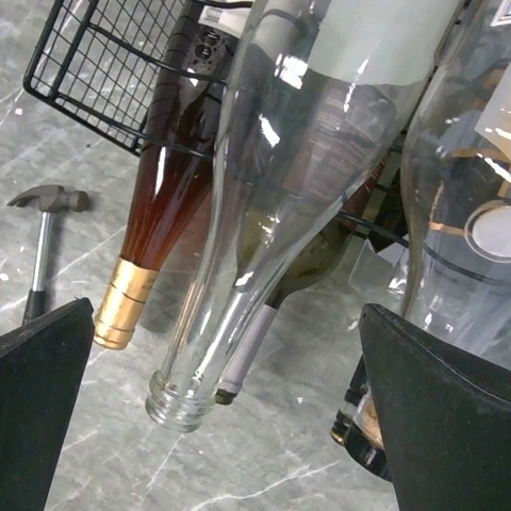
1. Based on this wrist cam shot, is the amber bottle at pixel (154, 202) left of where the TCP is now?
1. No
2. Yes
2
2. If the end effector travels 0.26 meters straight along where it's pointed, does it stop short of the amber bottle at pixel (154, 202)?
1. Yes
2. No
2
